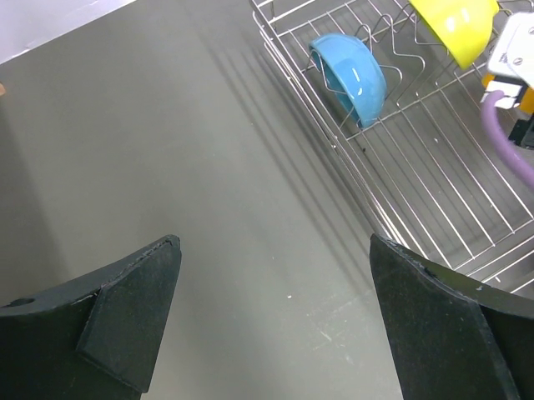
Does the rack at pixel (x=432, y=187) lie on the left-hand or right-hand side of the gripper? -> Right
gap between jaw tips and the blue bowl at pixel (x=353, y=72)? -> Approximately 24.7 cm
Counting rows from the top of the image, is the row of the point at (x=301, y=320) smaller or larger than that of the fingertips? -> Larger
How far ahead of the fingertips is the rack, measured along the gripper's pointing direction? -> Approximately 19.8 cm
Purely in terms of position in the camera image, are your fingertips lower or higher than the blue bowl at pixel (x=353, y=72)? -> Lower
